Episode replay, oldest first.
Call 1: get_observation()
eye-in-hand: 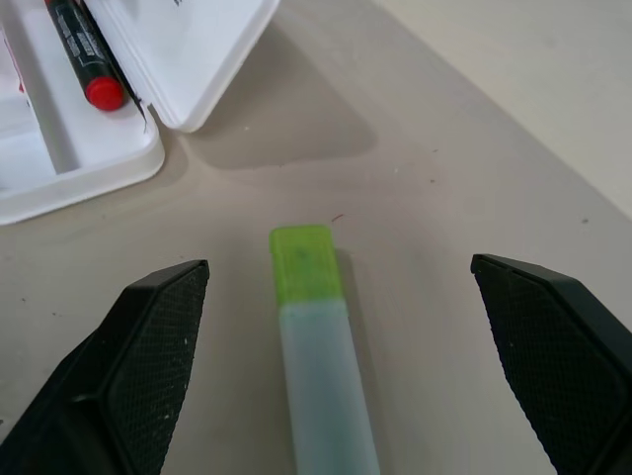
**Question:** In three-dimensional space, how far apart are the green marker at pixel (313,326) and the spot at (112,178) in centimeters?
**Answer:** 10.9 centimetres

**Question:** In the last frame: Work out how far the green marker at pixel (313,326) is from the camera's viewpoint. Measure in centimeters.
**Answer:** 12.8 centimetres

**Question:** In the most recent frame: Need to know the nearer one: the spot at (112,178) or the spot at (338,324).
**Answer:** the spot at (338,324)

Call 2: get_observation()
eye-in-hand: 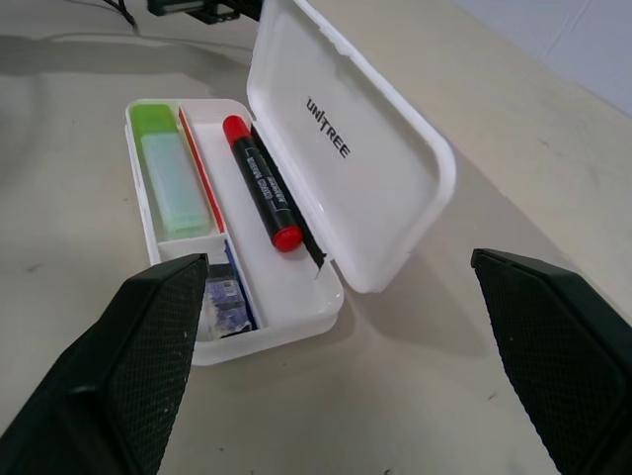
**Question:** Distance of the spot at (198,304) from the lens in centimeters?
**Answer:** 9.6 centimetres

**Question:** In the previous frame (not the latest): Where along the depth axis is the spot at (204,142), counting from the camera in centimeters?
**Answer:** 19.0 centimetres

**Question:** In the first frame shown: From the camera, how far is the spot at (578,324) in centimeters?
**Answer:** 6.5 centimetres

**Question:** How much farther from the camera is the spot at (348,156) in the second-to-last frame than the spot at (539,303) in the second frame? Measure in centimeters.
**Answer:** 11.9 centimetres

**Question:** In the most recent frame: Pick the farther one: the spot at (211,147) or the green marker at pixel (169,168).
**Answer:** the spot at (211,147)

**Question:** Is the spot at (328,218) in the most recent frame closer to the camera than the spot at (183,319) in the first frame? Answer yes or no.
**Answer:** no

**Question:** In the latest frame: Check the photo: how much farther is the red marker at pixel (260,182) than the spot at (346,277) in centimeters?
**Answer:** 3.3 centimetres

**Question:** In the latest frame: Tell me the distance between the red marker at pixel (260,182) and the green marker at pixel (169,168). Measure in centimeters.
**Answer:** 5.5 centimetres

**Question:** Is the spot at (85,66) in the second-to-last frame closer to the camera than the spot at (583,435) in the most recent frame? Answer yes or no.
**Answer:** no

